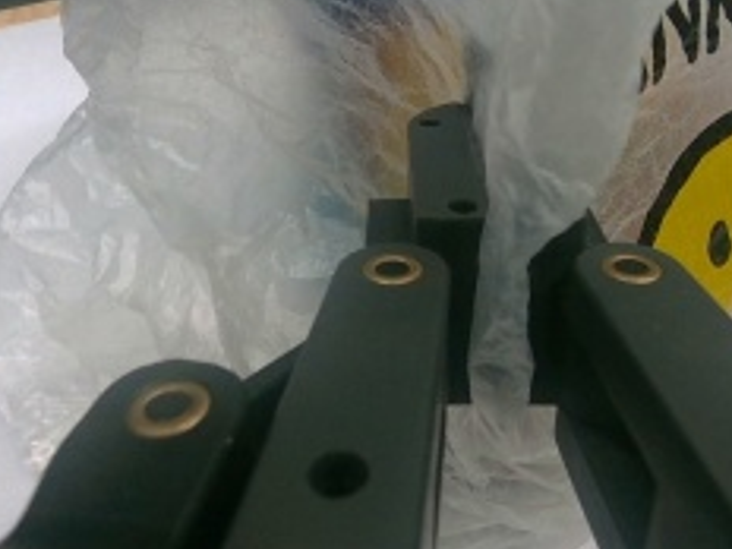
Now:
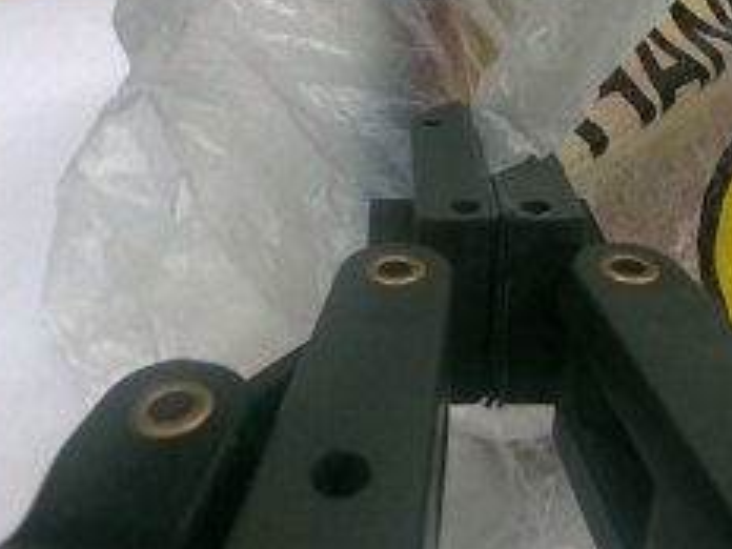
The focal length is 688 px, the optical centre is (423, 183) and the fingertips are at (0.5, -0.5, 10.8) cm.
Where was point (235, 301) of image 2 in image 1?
[179, 344]
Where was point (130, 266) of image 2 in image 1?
[64, 317]
